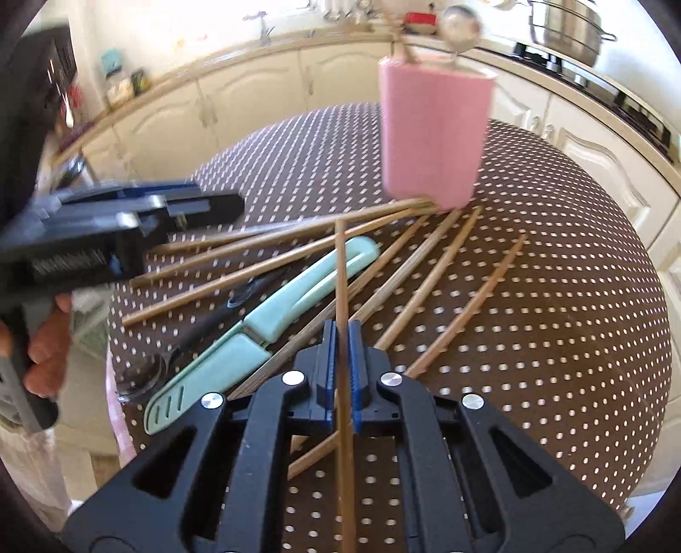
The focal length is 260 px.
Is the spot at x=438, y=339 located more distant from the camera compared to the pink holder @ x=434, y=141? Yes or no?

no

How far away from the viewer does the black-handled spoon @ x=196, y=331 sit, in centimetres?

Approximately 15.3 centimetres.

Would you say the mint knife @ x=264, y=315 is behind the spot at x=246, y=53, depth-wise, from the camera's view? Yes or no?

no

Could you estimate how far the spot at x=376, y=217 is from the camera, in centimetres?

Looks like 19.2 centimetres.

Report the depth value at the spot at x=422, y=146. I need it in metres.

Depth: 0.173 metres.

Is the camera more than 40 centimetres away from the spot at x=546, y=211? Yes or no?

no

